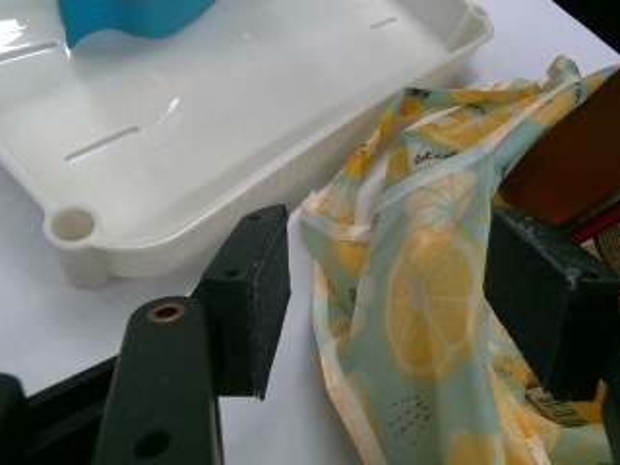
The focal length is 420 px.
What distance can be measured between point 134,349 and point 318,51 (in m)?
0.262

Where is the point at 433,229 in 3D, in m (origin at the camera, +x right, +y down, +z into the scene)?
(0.043, -0.001, 0.144)

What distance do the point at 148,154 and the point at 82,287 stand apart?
7.0cm

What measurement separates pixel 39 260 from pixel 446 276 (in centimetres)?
15.4

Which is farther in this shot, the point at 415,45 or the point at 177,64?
the point at 415,45

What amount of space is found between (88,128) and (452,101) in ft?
0.627

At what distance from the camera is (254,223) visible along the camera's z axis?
9.6 centimetres

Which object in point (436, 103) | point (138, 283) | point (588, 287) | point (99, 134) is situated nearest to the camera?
point (588, 287)

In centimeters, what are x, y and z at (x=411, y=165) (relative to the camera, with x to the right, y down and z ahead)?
(4.7, -3.1, 19.1)

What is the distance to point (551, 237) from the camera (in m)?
0.080

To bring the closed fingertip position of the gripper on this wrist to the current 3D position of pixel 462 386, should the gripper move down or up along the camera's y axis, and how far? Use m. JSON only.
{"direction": "down", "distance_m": 0.042}

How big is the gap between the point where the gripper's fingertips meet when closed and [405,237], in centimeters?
4.4

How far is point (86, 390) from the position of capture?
0.228 ft

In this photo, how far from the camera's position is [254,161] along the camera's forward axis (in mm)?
223

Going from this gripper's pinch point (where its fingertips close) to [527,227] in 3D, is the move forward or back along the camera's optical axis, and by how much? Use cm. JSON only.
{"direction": "back", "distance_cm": 2.6}

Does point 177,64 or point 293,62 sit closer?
point 177,64

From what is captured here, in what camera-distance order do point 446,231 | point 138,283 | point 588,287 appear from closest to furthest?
point 588,287, point 446,231, point 138,283

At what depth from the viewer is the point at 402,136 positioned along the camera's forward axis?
211 millimetres

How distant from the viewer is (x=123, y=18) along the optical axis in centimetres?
23.1

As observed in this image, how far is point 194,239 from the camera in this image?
168 mm

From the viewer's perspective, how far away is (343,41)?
0.297m

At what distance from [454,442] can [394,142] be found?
162 mm

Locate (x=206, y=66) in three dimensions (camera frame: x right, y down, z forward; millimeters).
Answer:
(-59, -95, 246)

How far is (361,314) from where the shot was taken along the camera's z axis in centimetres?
16.7

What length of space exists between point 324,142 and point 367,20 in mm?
175

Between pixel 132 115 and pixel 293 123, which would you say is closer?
pixel 132 115

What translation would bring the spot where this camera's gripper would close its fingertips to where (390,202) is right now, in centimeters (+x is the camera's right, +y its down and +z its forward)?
(1.3, -1.4, 5.7)
